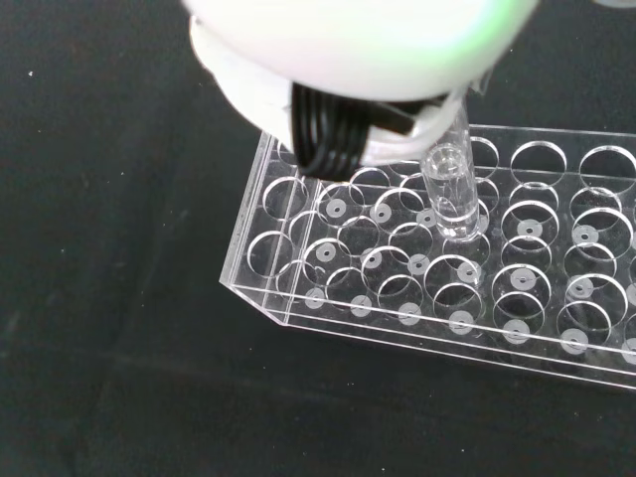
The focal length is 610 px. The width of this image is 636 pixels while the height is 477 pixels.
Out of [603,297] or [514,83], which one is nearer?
[603,297]

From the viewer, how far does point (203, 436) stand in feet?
0.971

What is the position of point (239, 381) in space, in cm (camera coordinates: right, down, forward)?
(-4.0, 7.0, 30.0)

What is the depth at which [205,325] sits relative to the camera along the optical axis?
12.43 inches

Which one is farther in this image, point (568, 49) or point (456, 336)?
point (568, 49)

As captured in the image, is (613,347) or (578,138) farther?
(578,138)

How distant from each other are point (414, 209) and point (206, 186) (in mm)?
121

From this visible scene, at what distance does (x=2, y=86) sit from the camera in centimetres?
41.7

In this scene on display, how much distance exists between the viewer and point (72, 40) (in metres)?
0.414

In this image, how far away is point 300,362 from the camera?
0.295 metres

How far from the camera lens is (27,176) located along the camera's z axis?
38.3cm

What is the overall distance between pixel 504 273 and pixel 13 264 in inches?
10.96

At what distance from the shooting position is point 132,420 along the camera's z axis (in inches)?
12.14

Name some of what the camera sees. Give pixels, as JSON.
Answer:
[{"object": "tube", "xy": [449, 192]}]

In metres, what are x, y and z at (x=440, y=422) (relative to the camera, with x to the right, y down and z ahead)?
(0.053, 0.081, 0.269)

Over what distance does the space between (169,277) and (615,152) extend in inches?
9.20

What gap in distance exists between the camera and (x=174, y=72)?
380 millimetres

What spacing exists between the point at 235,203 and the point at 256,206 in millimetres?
90
